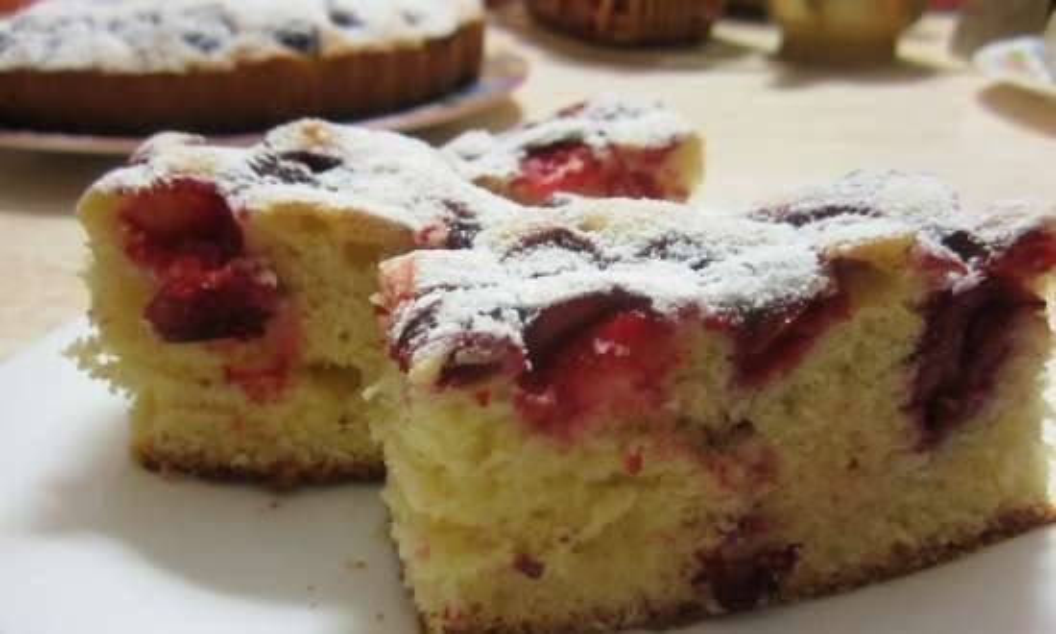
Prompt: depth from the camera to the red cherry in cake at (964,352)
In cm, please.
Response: Roughly 28 cm from the viewpoint.

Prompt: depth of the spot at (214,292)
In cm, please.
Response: Roughly 30 cm from the viewpoint.

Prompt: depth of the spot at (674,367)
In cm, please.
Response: Roughly 26 cm from the viewpoint.

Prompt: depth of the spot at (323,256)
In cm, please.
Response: Roughly 30 cm from the viewpoint.

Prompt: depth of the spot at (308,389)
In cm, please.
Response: Roughly 31 cm from the viewpoint.

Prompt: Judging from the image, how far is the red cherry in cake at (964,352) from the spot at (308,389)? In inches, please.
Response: I get 4 in.

